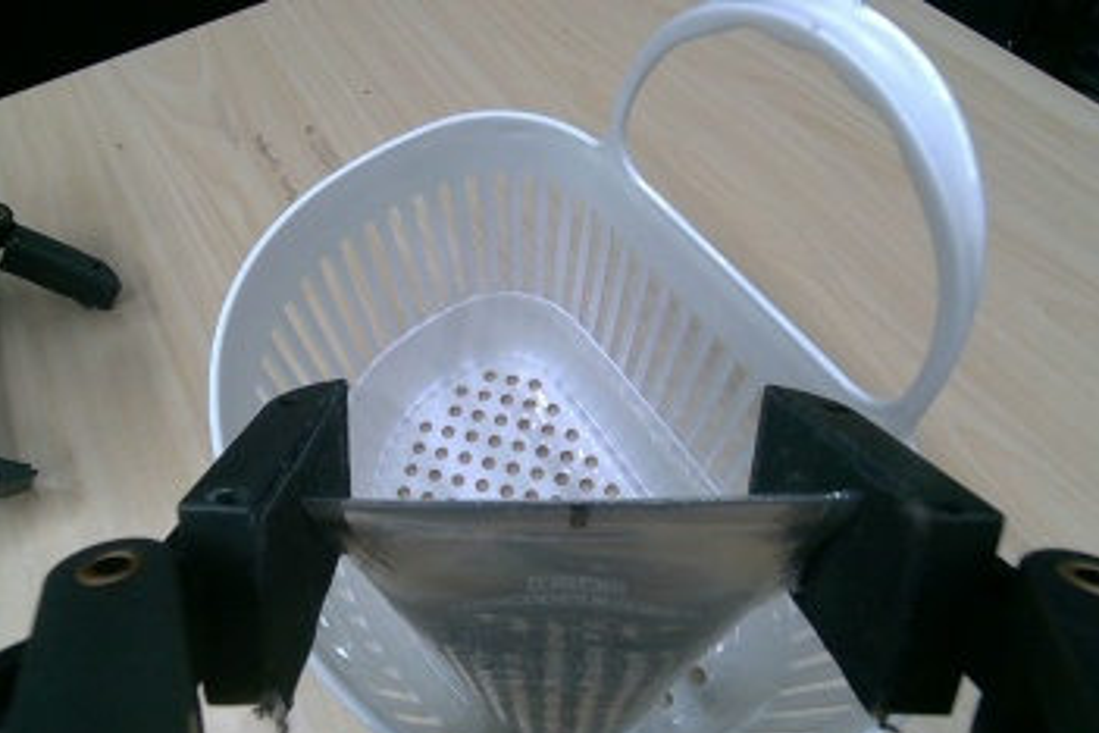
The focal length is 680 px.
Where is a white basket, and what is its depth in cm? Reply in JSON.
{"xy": [483, 277], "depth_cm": 22.3}
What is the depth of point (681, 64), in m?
0.338
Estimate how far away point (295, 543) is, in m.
0.077
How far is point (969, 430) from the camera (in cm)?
23.2
